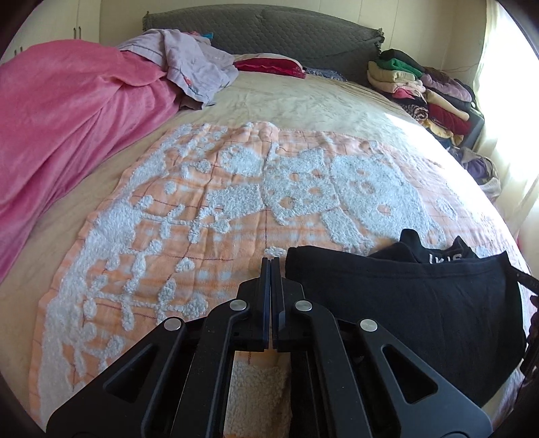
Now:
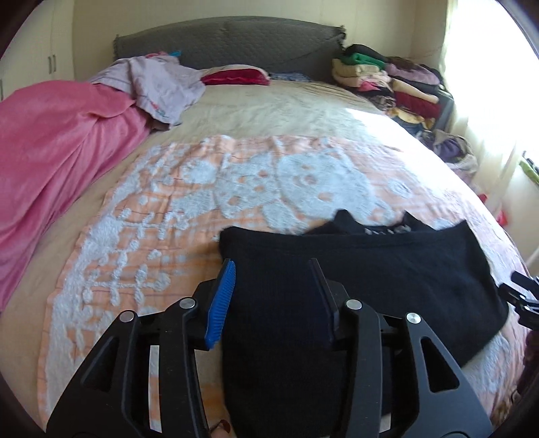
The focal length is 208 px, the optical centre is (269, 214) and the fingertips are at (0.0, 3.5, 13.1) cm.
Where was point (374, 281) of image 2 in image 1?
[440, 315]
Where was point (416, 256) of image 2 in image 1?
[472, 289]
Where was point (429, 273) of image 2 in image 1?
[481, 308]
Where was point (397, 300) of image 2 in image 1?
[458, 337]
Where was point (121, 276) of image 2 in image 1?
[137, 291]
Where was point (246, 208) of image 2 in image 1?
[302, 213]
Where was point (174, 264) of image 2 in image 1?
[215, 283]
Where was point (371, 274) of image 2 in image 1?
[438, 307]
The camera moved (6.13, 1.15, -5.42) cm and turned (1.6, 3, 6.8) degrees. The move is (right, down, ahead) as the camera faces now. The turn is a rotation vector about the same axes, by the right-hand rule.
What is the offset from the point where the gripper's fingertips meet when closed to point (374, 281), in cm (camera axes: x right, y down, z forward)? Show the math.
In image 1: (440, 315)
Lens distortion: too large to triangulate
Estimated depth ≈ 20.4 cm
Right of the camera ≈ 11.8 cm
Down from the camera ≈ 7.5 cm
From the fingertips = (right, down, depth) − fingertips = (11.8, 7.5, 20.4) − (0.0, 3.5, 13.1) = (11.8, 4.0, 7.3) cm
Between the fingers? no
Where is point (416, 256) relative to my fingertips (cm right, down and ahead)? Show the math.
In image 1: (472, 289)
Lens distortion: too large to triangulate
Estimated depth ≈ 23.7 cm
Right of the camera ≈ 21.0 cm
Down from the camera ≈ 5.9 cm
From the fingertips = (right, down, depth) − fingertips = (21.0, 5.9, 23.7) − (0.0, 3.5, 13.1) = (21.0, 2.4, 10.6) cm
Between the fingers? no
